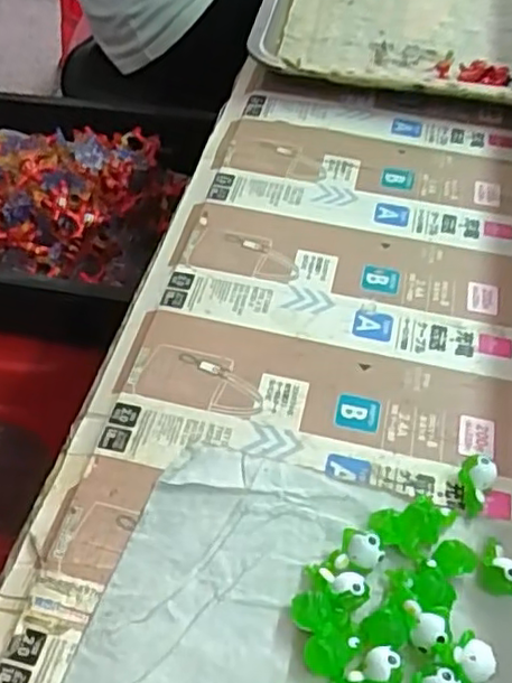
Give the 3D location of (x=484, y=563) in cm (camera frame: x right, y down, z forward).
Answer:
(8.9, 8.8, 28.5)

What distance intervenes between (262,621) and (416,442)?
0.376ft

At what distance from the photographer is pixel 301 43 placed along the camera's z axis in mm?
583

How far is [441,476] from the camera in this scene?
0.324 meters

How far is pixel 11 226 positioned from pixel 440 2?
0.449 metres

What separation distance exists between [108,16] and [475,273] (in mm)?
799

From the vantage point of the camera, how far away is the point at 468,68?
0.538m

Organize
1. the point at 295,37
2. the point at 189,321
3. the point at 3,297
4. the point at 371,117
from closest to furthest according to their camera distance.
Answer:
the point at 189,321, the point at 371,117, the point at 295,37, the point at 3,297

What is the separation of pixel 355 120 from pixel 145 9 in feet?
1.999

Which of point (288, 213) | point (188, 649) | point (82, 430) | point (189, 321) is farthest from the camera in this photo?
point (288, 213)

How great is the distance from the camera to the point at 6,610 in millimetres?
272

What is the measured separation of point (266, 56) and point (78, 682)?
43.2 centimetres

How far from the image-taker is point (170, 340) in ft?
1.215

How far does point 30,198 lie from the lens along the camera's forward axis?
2.419ft

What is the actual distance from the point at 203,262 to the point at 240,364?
3.08 inches

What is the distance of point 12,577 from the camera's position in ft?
0.924

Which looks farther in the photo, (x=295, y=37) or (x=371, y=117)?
(x=295, y=37)

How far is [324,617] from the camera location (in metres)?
0.261

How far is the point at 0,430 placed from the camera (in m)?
1.269

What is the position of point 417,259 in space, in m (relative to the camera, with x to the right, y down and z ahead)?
(0.091, -0.046, 0.424)

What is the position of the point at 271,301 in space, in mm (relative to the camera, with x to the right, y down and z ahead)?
(8, -21, 392)

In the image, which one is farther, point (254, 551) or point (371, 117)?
point (371, 117)

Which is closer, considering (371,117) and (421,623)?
(421,623)
